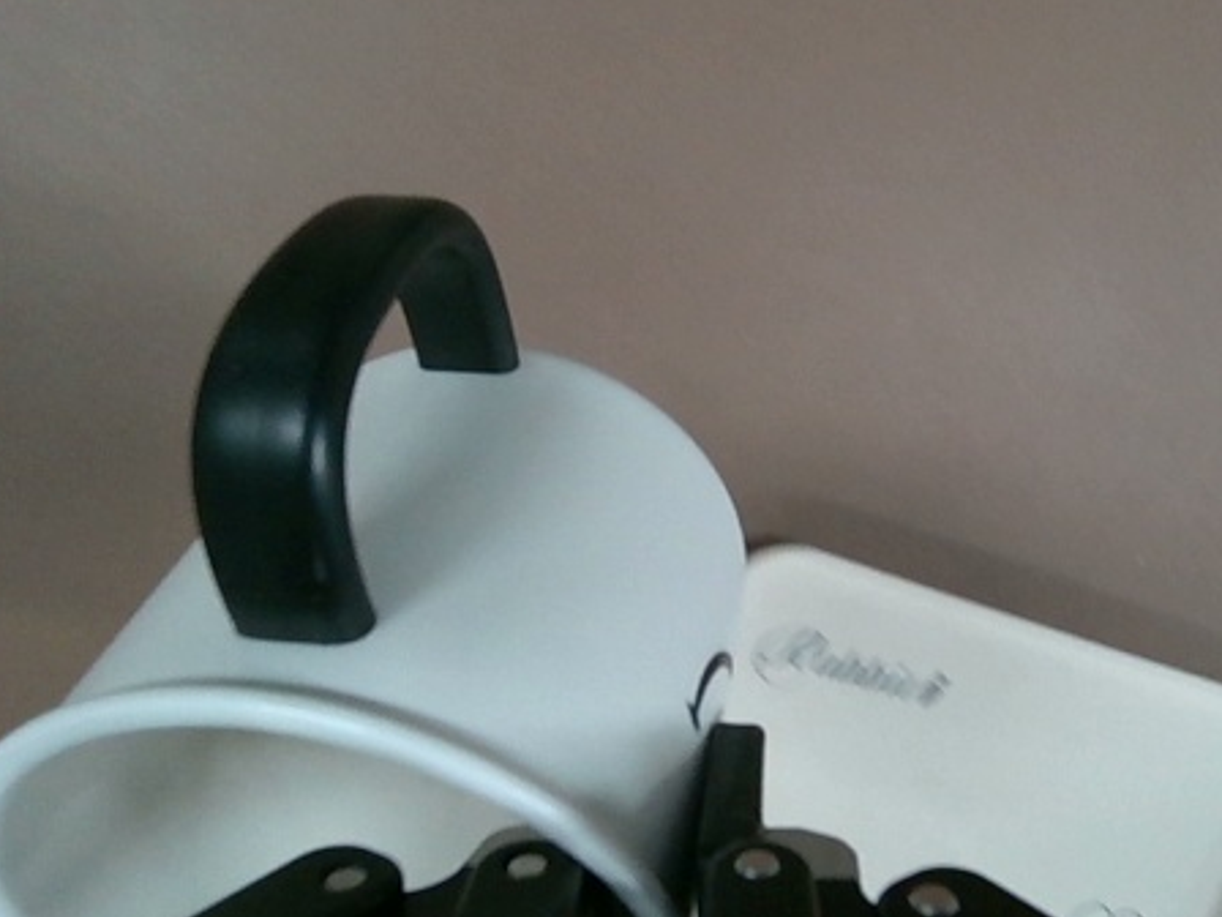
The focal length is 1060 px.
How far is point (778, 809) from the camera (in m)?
0.459
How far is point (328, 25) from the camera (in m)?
0.381
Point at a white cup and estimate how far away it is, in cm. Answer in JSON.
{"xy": [544, 528], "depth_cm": 14.6}
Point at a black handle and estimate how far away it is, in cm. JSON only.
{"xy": [295, 337], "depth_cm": 11.2}
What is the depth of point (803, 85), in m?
0.419
